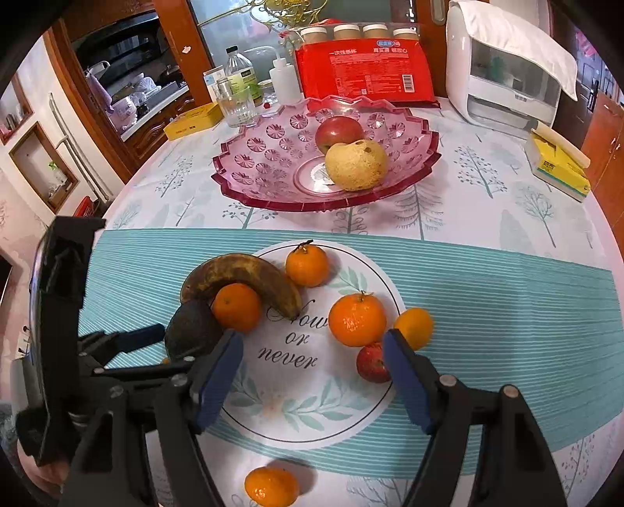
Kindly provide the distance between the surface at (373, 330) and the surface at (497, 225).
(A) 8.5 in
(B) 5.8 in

A

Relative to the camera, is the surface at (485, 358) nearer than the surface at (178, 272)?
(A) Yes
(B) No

A

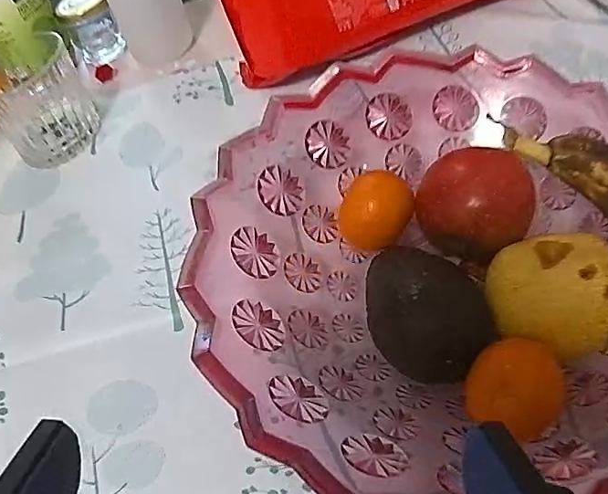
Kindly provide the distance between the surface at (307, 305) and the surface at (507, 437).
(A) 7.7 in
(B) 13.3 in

A

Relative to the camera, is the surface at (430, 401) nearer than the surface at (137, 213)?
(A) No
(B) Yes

B

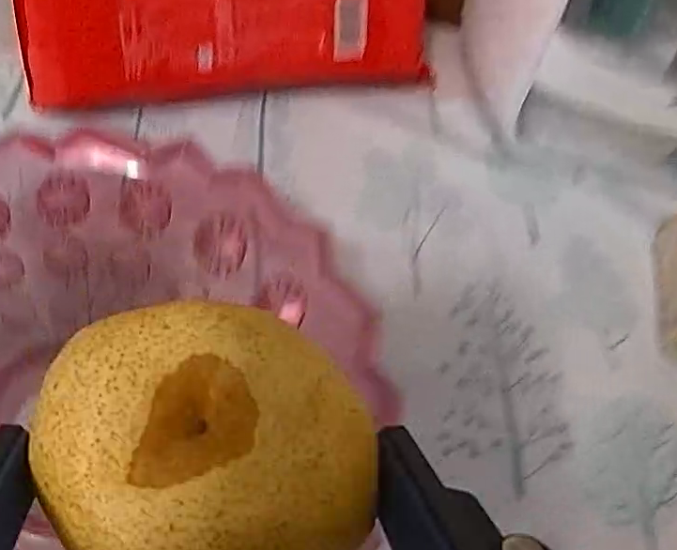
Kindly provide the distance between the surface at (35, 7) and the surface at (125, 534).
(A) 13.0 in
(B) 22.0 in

A

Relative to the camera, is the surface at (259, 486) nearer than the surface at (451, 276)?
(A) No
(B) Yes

B

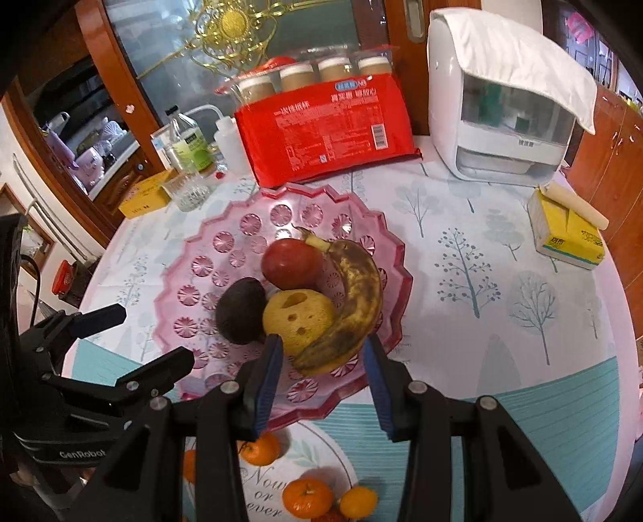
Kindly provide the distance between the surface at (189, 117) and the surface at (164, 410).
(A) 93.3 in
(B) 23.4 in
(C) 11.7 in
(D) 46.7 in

B

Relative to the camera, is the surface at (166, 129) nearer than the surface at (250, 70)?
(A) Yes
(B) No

B

